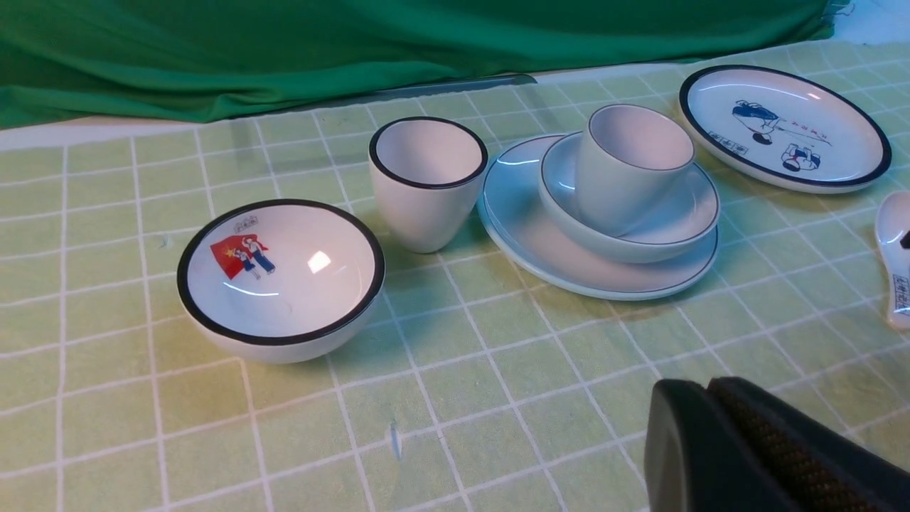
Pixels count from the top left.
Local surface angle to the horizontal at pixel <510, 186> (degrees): 19
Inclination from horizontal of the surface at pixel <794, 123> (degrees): 3
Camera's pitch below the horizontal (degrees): 45
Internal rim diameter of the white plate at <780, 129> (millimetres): 176
